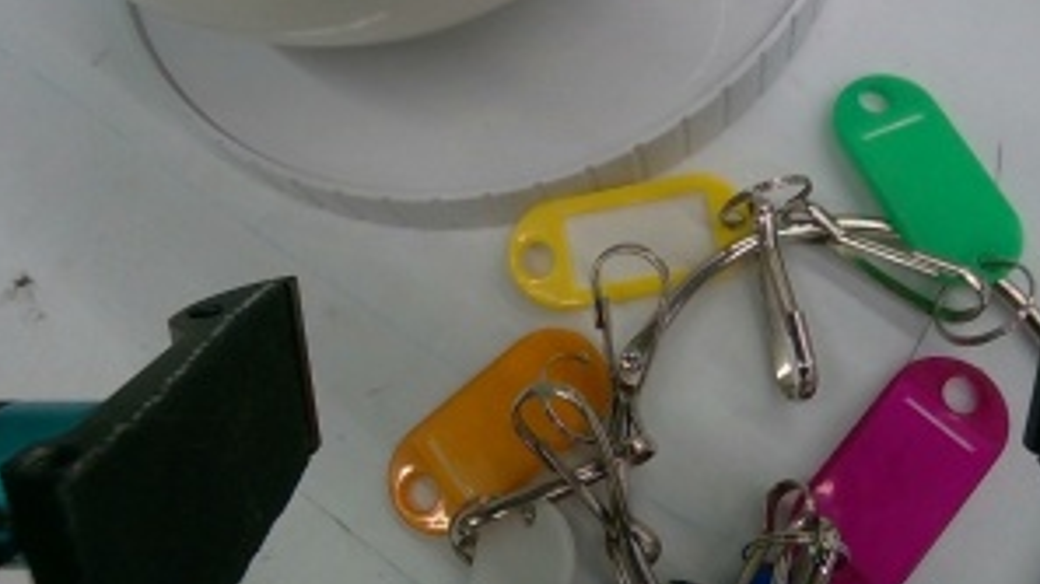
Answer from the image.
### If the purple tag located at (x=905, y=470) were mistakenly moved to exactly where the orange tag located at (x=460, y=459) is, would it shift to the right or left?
left

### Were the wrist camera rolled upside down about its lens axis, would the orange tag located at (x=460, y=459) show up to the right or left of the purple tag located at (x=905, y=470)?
right

